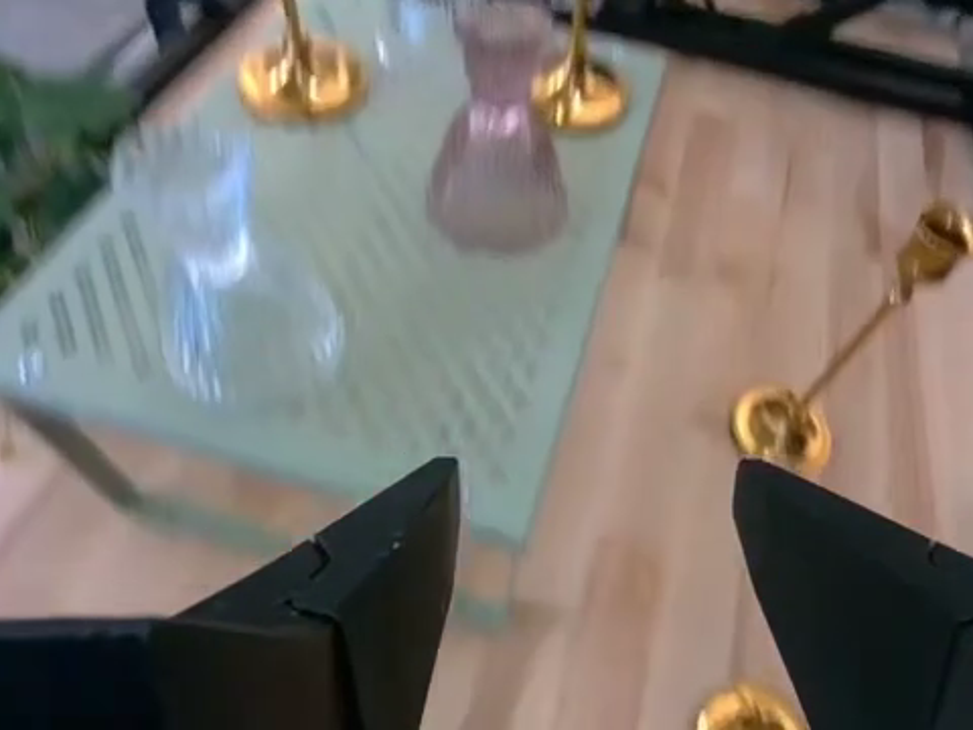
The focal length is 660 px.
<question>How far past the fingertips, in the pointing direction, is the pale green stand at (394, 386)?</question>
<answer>140 mm.</answer>
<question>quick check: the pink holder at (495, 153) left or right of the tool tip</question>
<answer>Left.</answer>
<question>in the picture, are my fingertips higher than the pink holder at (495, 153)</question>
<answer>No.</answer>
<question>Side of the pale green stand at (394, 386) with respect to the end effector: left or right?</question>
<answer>Left.</answer>
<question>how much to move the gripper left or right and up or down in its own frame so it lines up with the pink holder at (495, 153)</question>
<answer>Left: 30 mm / up: 47 mm.</answer>
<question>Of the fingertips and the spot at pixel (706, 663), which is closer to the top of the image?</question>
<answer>The fingertips.</answer>
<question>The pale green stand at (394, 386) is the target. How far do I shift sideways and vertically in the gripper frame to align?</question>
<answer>Left: 67 mm / down: 37 mm.</answer>
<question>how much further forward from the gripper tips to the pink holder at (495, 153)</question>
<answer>200 mm.</answer>
